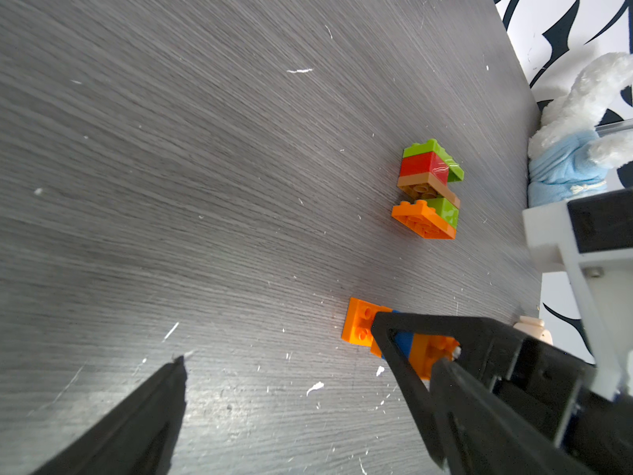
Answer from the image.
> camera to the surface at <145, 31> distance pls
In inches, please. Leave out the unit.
4.9
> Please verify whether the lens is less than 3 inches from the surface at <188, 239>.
No.
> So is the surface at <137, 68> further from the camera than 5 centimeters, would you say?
Yes.
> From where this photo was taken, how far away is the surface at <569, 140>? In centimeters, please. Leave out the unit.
47.1
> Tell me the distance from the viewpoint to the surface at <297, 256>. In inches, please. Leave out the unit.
7.3
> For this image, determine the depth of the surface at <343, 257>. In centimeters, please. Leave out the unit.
21.5
